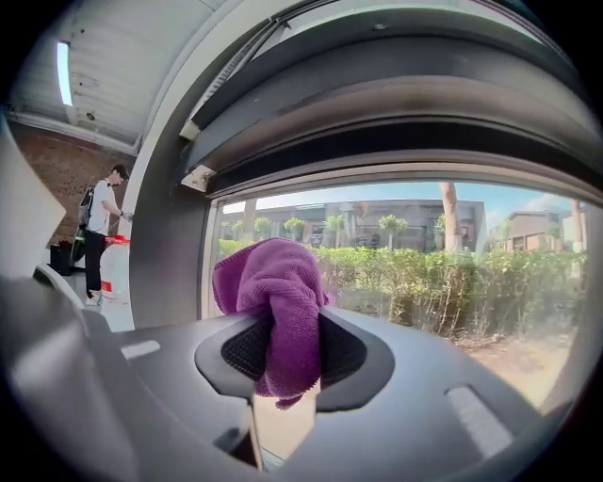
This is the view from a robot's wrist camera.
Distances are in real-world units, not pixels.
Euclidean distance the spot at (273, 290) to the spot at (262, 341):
3.5 centimetres.
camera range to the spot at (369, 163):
11.5 centimetres.
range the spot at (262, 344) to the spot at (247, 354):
1.6 centimetres.
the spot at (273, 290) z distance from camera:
8.3 centimetres.
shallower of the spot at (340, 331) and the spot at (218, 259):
The spot at (340, 331).
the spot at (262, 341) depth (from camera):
7.6 centimetres.
